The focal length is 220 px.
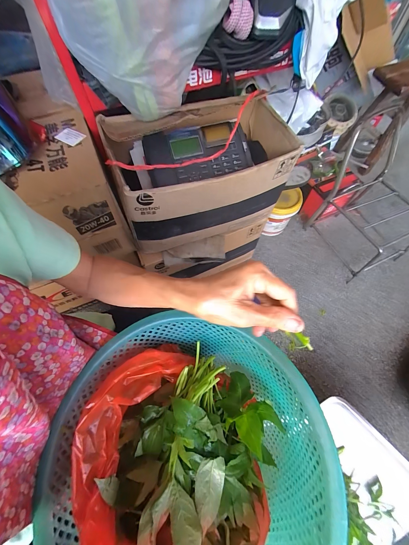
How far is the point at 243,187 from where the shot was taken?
48.2 centimetres

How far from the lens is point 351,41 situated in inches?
28.28

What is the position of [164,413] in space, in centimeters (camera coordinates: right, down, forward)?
(-5.6, 19.8, 31.4)

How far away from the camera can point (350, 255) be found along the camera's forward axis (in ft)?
2.908

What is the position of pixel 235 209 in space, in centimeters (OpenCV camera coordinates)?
(7.8, -15.6, 55.4)

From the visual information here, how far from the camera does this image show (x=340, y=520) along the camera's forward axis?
0.702 feet

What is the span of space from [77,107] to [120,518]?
0.727 m

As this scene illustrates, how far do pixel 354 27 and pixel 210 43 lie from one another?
22.01 inches

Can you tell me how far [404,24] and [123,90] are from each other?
1282 millimetres

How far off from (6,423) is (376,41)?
4.245ft

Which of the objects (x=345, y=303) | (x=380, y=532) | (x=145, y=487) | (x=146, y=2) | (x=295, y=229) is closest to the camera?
(x=145, y=487)

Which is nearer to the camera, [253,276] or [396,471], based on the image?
[253,276]

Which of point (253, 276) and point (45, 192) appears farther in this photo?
point (45, 192)

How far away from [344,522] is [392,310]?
80.0 centimetres

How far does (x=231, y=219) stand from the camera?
58.8 cm

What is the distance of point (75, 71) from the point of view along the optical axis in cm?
42.3

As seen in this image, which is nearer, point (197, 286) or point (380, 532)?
point (197, 286)

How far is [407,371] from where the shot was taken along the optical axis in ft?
2.145

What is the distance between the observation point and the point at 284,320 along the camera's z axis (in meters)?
0.220

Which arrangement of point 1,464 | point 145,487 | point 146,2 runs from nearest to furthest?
point 1,464
point 145,487
point 146,2

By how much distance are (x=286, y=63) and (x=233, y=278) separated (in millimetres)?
631

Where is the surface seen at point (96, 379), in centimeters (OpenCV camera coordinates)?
(-16.5, 16.4, 34.2)

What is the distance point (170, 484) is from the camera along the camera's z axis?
0.270 meters
